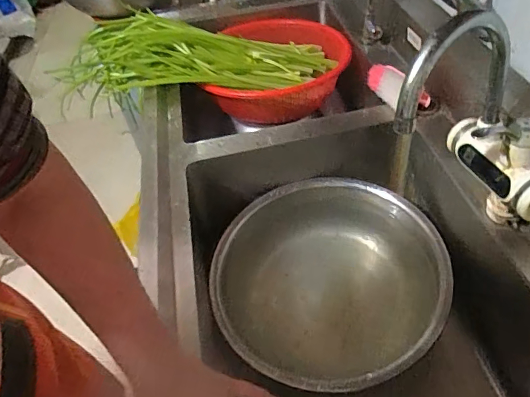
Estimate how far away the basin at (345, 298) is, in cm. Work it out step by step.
Edge pixels: (208, 284), (453, 284)
True size ≈ 41.8 cm
Apparent size = 453 - 208 = 245 px
Focal length ≈ 440 px
Distance from the camera = focal length * true size / apparent size = 440 * 41.8 / 245 = 75.1 cm
